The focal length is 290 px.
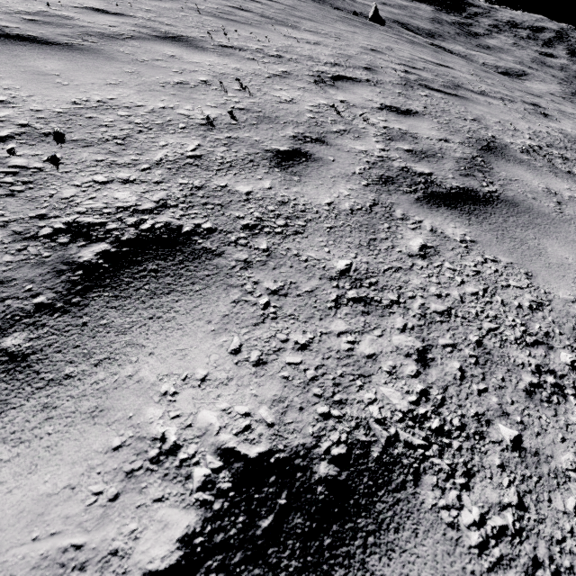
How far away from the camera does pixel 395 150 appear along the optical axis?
259 cm

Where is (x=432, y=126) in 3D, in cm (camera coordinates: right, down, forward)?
(170, -190, 338)

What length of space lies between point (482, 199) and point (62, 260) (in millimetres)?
2780

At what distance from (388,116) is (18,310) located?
12.0 feet

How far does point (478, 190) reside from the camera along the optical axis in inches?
95.2

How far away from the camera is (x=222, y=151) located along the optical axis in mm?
1896

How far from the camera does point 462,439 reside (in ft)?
3.10

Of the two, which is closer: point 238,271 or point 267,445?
point 267,445

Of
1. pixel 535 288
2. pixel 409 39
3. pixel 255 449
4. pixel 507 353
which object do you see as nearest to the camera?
pixel 255 449

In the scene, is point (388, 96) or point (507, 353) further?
point (388, 96)

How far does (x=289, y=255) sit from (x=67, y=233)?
36.7 inches

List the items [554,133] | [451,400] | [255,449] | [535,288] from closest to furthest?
[255,449] → [451,400] → [535,288] → [554,133]

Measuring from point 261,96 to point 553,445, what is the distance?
3.21 meters

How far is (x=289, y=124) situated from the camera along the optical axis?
244 centimetres

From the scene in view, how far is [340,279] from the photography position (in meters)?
1.34

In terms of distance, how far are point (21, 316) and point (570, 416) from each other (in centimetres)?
197

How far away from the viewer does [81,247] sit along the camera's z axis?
3.76 feet

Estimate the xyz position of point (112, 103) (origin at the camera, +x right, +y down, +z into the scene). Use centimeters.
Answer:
(-126, -131, 206)

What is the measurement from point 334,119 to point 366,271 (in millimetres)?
2061

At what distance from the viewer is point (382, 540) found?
73cm

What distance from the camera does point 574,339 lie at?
55.4 inches

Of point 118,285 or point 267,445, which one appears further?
point 118,285

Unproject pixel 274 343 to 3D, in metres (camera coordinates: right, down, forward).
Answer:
(-0.05, 0.20, 1.04)
